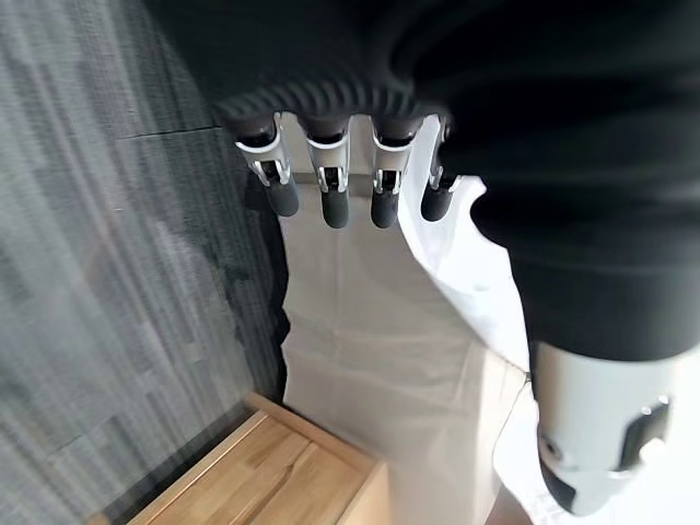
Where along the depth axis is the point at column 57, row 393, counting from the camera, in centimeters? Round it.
51 cm
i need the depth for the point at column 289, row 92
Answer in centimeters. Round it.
7 cm
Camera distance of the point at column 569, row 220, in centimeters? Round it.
6 cm
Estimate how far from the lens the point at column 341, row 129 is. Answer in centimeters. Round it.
12 cm
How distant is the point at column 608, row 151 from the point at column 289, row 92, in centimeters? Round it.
6 cm
